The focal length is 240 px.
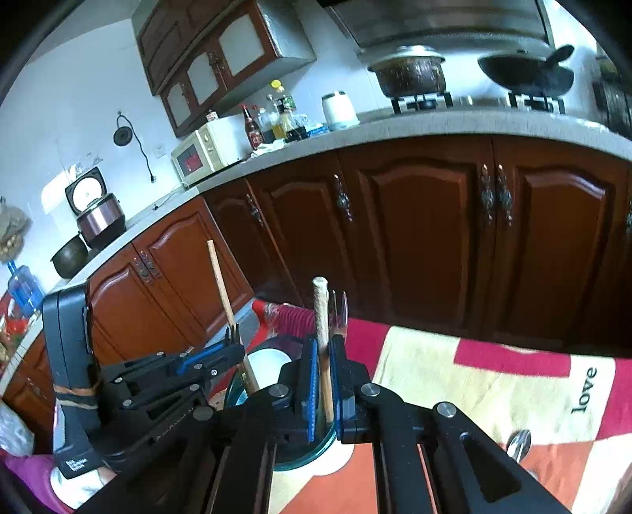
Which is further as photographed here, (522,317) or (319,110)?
(319,110)

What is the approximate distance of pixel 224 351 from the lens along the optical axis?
18.2 centimetres

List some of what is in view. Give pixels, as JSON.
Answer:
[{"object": "pale wooden chopstick", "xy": [321, 312]}]

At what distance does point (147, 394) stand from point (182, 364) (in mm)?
49

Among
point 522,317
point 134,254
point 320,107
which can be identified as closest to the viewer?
point 522,317

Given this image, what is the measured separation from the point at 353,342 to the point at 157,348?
1.07m

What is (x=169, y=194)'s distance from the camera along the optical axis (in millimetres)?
1327

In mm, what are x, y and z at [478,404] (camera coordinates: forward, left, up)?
(208, -184, -141)

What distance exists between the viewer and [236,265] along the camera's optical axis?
1.28 m

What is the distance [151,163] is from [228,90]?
2.461 feet

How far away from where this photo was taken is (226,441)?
6.1 cm

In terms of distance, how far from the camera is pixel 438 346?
0.26 metres

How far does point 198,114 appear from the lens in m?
1.07

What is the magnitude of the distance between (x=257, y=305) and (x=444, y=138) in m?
0.54

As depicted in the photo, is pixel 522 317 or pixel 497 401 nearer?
pixel 497 401

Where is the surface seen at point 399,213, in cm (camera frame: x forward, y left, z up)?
(60.8, -21.6, 18.0)

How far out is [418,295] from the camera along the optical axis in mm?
750

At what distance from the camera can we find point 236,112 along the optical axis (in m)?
1.26
